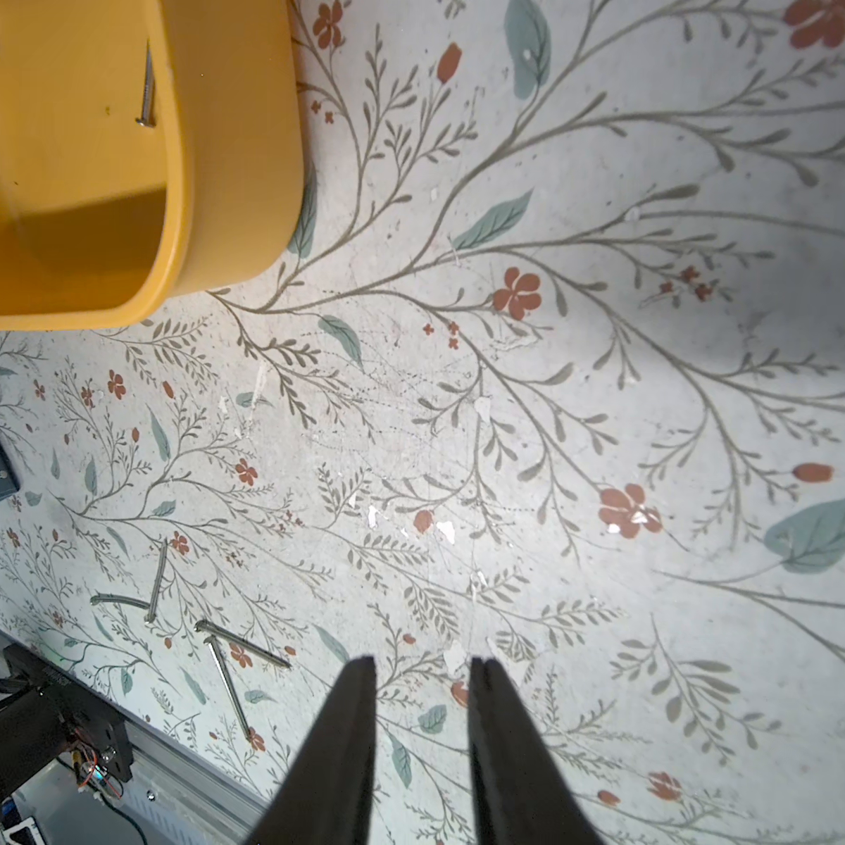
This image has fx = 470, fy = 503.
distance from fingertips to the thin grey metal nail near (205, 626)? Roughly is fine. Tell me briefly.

Estimated at 26 centimetres.

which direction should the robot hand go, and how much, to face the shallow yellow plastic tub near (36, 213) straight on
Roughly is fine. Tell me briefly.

22 centimetres left and 6 centimetres up, then it's aligned.

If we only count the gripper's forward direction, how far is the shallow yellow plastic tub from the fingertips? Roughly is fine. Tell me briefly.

22 centimetres more.

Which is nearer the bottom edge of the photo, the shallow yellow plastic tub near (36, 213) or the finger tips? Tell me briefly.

The finger tips are closer to the bottom edge than the shallow yellow plastic tub near (36, 213).

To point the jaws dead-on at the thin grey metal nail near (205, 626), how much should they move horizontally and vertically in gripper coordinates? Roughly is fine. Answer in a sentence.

The sideways and vertical offset from the gripper's axis to the thin grey metal nail near (205, 626) is 14 centimetres left and 16 centimetres down.

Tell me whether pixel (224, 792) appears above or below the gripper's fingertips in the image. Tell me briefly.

Pixel (224, 792) appears below the gripper's fingertips in the image.

